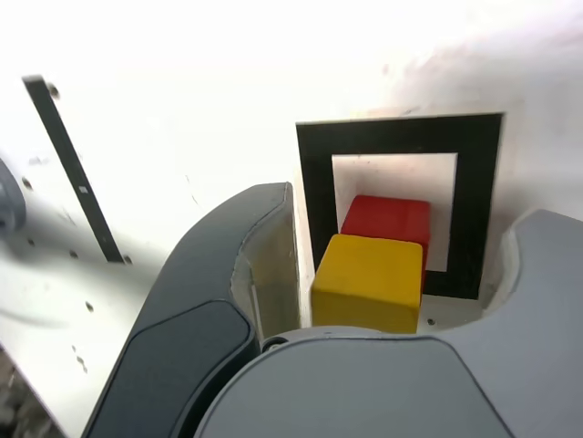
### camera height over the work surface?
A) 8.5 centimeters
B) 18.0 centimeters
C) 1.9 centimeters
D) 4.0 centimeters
B)

